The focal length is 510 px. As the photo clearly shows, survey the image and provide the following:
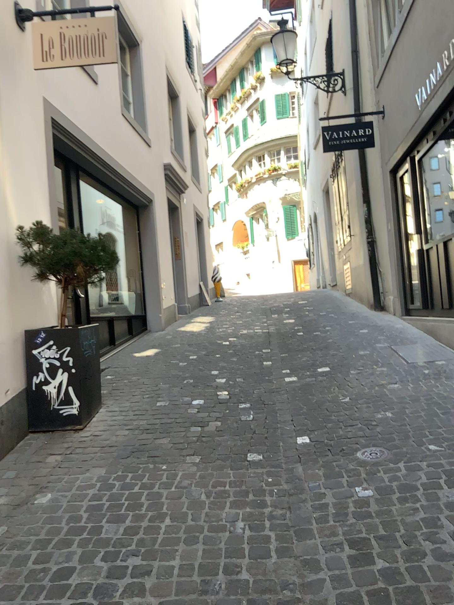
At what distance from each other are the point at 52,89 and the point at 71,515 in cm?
381

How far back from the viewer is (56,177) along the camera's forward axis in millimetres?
4914

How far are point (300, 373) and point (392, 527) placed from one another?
104 inches

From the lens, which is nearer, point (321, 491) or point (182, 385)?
point (321, 491)

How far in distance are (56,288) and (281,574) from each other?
3.27m

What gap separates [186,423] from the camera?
3734mm

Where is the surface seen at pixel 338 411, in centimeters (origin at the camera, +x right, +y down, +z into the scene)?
(80, 81, 371)

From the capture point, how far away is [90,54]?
4211mm

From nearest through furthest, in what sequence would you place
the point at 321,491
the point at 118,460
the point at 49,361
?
1. the point at 321,491
2. the point at 118,460
3. the point at 49,361

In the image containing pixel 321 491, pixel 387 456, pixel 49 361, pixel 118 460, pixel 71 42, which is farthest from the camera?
pixel 71 42

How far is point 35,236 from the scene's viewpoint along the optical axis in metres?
3.71

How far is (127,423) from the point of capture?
3.81 metres

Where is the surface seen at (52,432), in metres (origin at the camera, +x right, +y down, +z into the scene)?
(-1.28, 0.96, 3.70)

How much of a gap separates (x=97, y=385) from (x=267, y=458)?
169cm

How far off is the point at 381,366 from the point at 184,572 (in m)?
3.19

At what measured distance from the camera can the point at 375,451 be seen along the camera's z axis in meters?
2.93

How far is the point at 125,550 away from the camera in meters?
2.18

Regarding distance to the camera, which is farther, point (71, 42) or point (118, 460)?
point (71, 42)

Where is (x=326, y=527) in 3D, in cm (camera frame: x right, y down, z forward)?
(44, 100, 225)

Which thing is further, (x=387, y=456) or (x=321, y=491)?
(x=387, y=456)

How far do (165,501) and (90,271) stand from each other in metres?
2.00

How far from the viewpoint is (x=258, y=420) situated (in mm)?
3691

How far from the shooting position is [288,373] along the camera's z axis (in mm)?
4867
